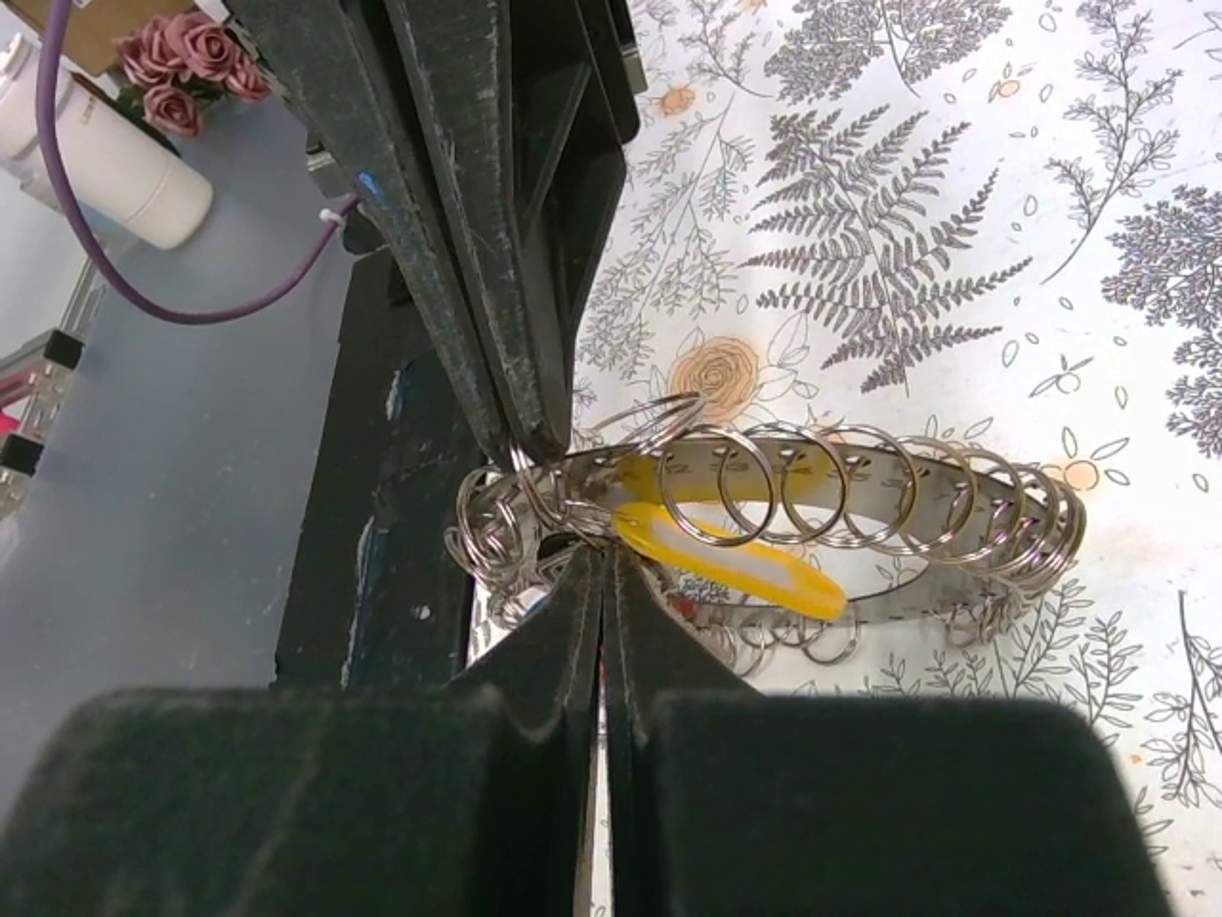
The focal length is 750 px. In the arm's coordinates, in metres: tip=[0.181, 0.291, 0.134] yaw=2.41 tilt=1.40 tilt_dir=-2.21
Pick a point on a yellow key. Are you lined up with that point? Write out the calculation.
Yellow key: pixel (652, 533)
Going straight down, the gripper lands at: (604, 563)
Gap right in the picture ≈ 0.013 m
Gap up in the picture ≈ 0.002 m
Picture right, in the arm's axes = (cos(yaw), sin(yaw)) = (cos(2.41), sin(2.41)) = (-0.744, 0.668)
Picture up, in the arm's axes = (-sin(yaw), cos(yaw)) = (-0.668, -0.744)
Move = gap right × picture right + gap up × picture up = 0.013 × (-0.744, 0.668) + 0.002 × (-0.668, -0.744) = (-0.011, 0.007) m
Target = tip + move = (0.181, 0.291) + (-0.011, 0.007) = (0.170, 0.298) m
Distance to move = √((-0.011)² + 0.007²) = 0.013 m
Lined up (within 0.02 m)? 0.013 < 0.02, so yes
